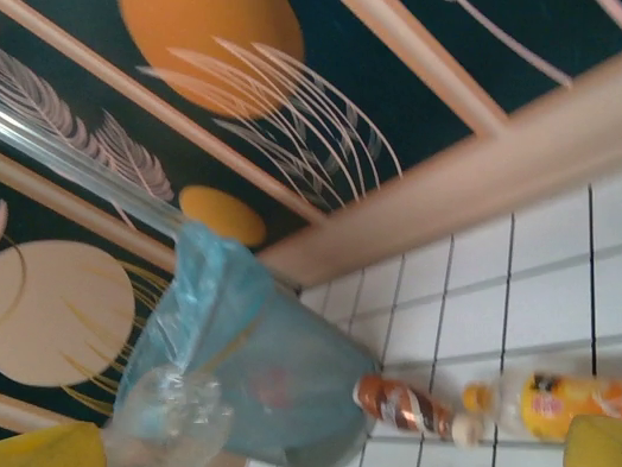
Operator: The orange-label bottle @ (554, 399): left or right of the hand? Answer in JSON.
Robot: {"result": "right"}
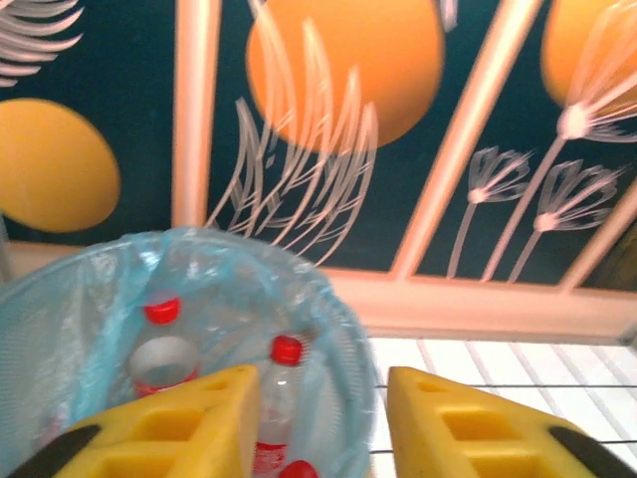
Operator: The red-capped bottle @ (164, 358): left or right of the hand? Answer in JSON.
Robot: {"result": "left"}
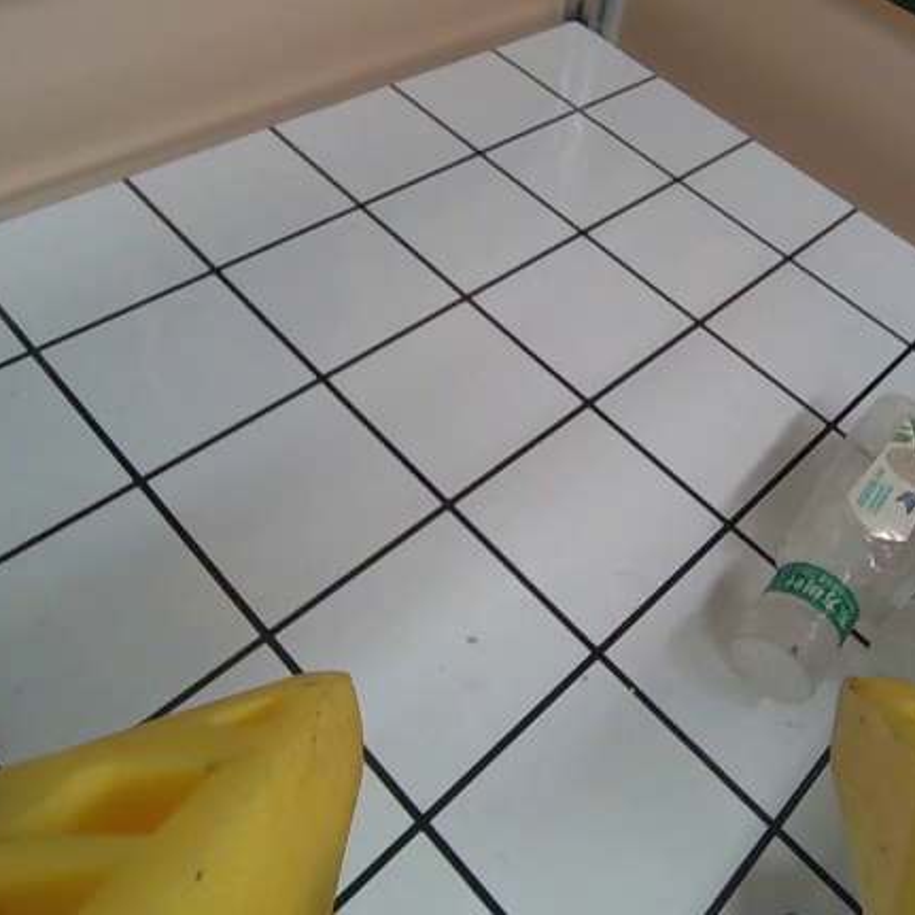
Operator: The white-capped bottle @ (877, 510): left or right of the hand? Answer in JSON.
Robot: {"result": "right"}
